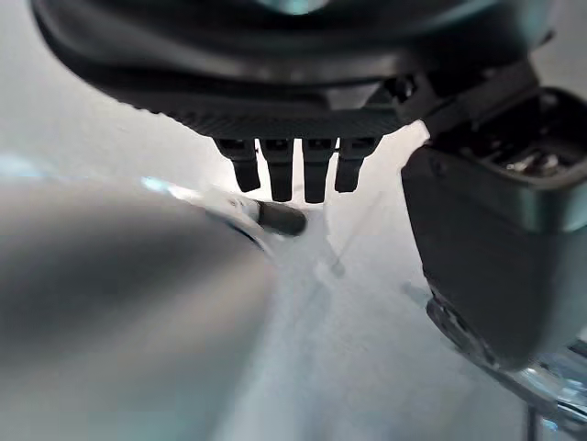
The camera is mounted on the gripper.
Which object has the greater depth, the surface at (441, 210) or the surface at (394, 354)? the surface at (394, 354)
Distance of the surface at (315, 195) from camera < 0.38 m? yes
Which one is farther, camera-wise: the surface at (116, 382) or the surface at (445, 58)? the surface at (116, 382)
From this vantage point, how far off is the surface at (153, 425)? 0.139 m
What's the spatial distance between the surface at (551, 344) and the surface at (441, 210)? 0.051 m
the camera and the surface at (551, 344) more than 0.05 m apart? yes
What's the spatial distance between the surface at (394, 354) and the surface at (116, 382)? 0.602 m
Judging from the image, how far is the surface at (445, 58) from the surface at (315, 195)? 0.123 m
